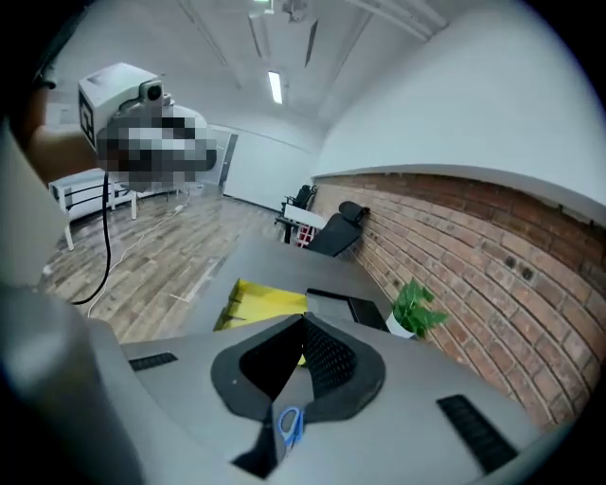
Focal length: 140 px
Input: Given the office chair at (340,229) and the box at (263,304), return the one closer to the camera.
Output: the box
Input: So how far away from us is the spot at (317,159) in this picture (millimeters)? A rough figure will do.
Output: around 3590 mm
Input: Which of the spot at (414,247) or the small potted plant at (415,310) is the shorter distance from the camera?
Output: the small potted plant at (415,310)
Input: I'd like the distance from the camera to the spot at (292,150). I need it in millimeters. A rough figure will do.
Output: around 3631 mm
